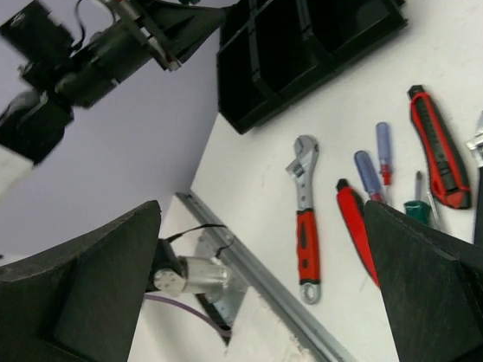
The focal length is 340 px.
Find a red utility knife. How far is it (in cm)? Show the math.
Pixel: (350, 201)
Edge pixels: (342, 178), (378, 286)
Span in the image = √((378 − 342)² + (286 − 178)²) = 114 px
Physical span ≈ 14.9 cm
Depth = focal length × physical span / span in the image = 340 × 14.9 / 114 = 44.4 cm
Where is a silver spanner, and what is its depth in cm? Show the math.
Pixel: (301, 167)
Edge pixels: (301, 135), (304, 302)
Span in the image = √((304 − 301)² + (302 − 135)²) = 167 px
Physical span ≈ 25.2 cm
Depth = focal length × physical span / span in the image = 340 × 25.2 / 167 = 51.3 cm
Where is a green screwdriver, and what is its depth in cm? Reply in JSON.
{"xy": [417, 210], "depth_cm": 36.9}
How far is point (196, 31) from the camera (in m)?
0.411
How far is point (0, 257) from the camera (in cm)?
48.2
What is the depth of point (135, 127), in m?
0.779
